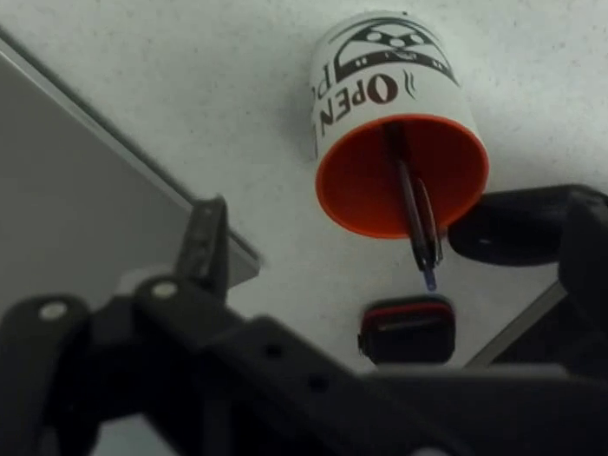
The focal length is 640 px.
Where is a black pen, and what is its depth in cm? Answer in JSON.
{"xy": [414, 214], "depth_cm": 32.2}
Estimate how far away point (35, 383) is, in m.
0.09
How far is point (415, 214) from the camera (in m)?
0.32
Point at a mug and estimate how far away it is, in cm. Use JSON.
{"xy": [388, 102], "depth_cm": 28.2}
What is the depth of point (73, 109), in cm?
37.9
